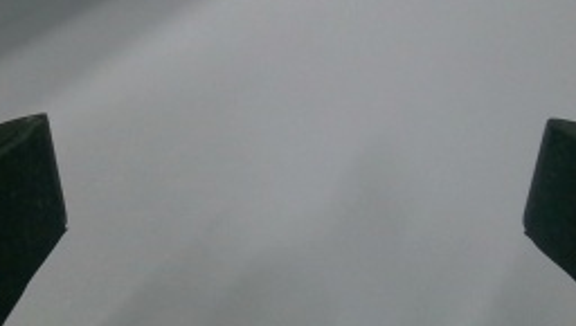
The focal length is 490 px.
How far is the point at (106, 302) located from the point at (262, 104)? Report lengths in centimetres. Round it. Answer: Roughly 8 cm.
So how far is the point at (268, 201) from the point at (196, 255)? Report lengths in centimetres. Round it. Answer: The distance is about 3 cm.
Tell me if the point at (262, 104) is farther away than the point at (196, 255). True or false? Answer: true
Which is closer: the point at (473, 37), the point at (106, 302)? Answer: Should be the point at (106, 302).
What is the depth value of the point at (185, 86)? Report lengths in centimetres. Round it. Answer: 17 cm from the camera.
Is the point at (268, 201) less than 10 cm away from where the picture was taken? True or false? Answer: false
